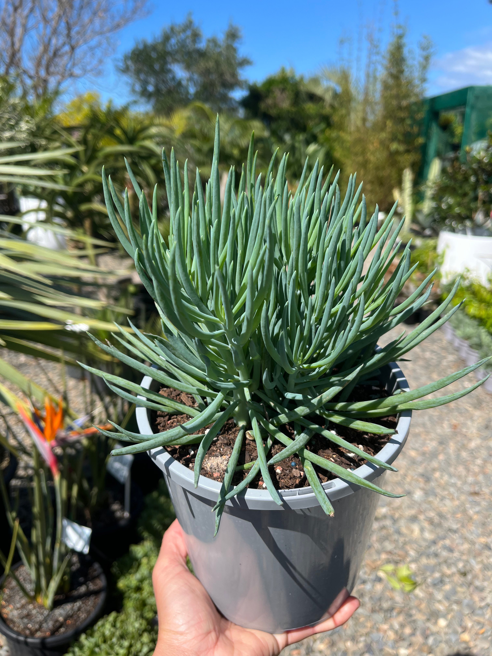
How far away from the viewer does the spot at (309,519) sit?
14.9 in

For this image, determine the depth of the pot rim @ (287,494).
14.2 in

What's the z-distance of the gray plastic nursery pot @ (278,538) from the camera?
15.1 in

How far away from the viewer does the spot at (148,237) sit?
13.3 in

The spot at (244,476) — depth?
15.5 in

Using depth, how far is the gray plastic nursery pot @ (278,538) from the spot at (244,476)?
2.0 in

